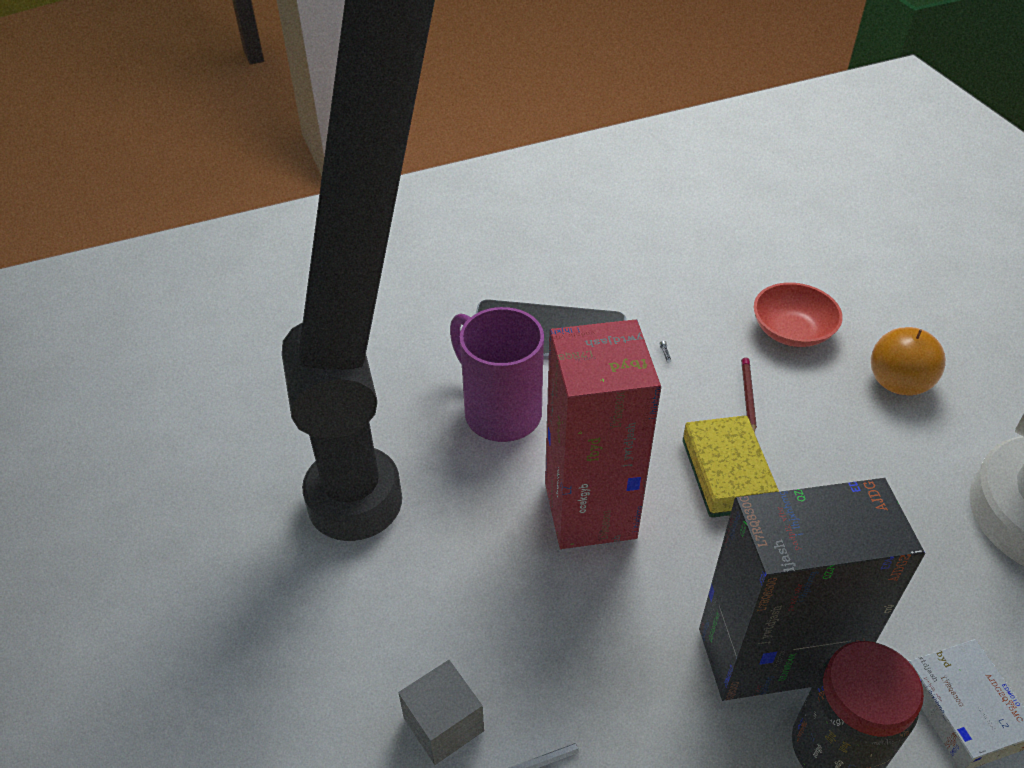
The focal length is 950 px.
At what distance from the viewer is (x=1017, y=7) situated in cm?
185.0

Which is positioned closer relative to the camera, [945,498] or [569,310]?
[945,498]

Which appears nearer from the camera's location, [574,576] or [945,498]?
[574,576]

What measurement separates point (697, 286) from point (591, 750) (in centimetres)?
52.0

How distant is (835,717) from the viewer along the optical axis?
0.60 m

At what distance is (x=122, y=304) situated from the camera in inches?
39.63

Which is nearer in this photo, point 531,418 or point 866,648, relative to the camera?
point 866,648

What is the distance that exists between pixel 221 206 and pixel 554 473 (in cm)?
185.0

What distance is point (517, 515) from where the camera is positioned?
81.8 cm

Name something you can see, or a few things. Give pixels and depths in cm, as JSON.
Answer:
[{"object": "box", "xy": [804, 582], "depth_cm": 59.0}]

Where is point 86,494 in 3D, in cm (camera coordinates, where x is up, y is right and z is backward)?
(-9.7, -37.4, -83.6)

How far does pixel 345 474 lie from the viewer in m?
0.76

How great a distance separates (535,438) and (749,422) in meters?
0.19

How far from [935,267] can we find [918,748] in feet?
1.83

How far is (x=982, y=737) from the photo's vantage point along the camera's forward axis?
659 mm

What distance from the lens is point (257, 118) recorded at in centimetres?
265.5

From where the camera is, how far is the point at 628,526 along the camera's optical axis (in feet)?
2.57

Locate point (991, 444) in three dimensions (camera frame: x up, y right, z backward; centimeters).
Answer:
(-5.5, 43.7, -86.8)
